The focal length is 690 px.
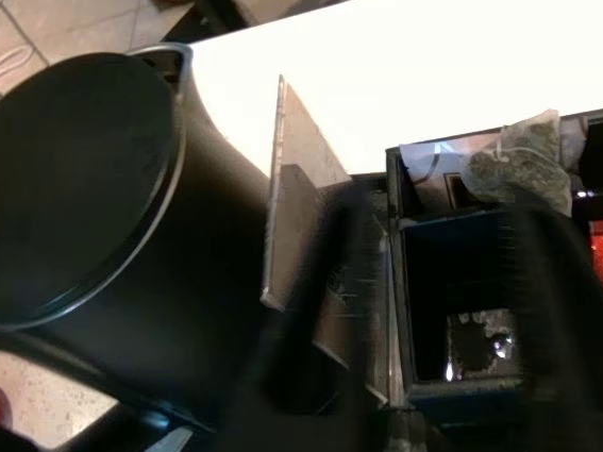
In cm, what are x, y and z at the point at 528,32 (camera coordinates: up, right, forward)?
(13.5, 15.9, 47.5)

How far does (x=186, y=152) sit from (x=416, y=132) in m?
0.228

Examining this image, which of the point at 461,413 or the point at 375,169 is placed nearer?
the point at 461,413

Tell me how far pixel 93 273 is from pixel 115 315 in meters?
0.023

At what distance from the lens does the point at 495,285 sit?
0.371 meters

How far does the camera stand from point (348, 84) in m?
0.514

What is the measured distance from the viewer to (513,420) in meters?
0.350

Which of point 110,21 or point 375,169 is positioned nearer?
point 375,169

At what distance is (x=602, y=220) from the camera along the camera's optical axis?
0.324 meters

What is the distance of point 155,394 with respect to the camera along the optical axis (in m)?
0.349

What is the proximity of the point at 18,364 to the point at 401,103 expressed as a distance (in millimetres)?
329

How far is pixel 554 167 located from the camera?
0.310 m

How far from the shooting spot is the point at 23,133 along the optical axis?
31.2cm

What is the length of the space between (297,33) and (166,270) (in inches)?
13.29

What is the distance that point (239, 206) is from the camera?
0.990 ft

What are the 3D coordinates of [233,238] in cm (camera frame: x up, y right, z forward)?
(-0.5, -2.7, 29.8)

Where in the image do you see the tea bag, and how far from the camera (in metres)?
(521,171), 0.312 metres

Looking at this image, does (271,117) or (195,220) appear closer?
(195,220)
